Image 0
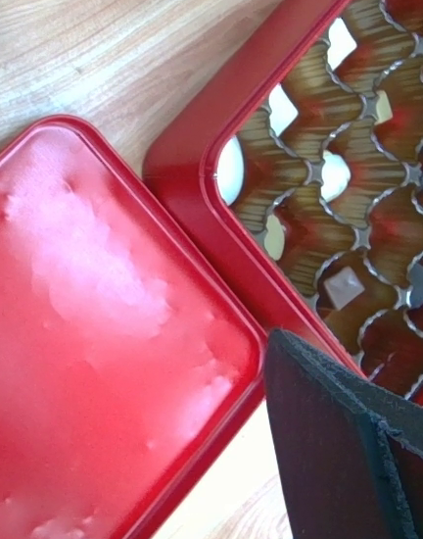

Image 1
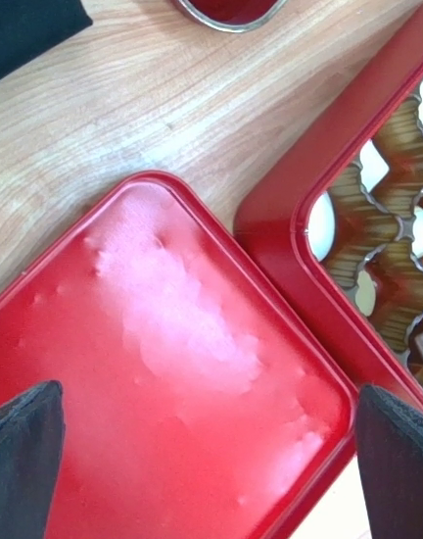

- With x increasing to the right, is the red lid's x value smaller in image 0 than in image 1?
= yes
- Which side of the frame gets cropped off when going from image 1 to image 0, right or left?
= left
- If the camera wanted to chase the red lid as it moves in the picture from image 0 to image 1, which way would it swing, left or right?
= right
